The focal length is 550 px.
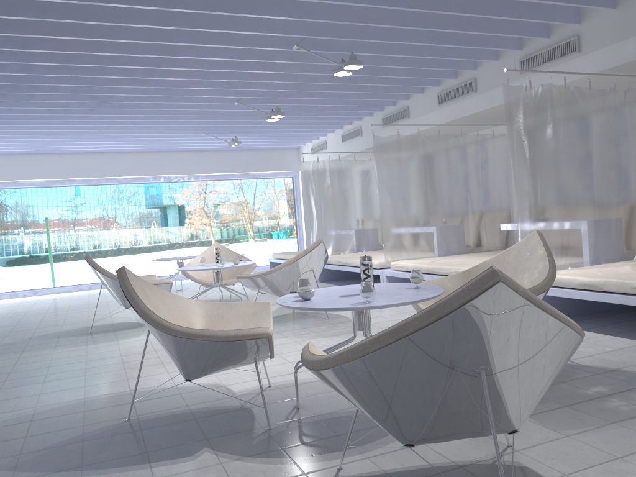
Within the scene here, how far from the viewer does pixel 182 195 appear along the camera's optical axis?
39.9ft

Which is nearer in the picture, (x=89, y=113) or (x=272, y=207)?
(x=89, y=113)

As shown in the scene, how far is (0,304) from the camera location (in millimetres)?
8688

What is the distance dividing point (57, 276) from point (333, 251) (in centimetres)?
619

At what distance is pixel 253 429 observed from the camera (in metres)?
2.46

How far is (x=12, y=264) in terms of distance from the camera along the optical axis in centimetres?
1088

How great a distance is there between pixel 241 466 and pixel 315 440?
13.5 inches

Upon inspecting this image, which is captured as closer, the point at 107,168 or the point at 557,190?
the point at 557,190

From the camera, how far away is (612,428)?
7.15ft

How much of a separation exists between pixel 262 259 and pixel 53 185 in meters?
4.82

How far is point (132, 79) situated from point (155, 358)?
312 cm

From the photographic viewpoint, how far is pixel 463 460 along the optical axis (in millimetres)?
1999

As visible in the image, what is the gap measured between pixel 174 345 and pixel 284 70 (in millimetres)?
3898

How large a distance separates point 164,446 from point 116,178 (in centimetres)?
856

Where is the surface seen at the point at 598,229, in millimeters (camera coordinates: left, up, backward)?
(-2343, 75, -4601)

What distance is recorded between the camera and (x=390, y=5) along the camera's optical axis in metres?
4.08

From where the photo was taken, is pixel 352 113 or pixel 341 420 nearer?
pixel 341 420

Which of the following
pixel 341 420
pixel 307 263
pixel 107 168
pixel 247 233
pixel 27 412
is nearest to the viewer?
pixel 341 420

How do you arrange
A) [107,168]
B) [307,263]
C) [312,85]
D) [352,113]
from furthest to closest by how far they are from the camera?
[107,168] → [352,113] → [312,85] → [307,263]

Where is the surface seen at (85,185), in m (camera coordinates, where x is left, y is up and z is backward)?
(4.18, 0.95, -9.90)

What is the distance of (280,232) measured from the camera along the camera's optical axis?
13008 mm

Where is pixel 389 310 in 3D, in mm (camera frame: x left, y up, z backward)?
(-700, -700, -5375)

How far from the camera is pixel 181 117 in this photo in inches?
300
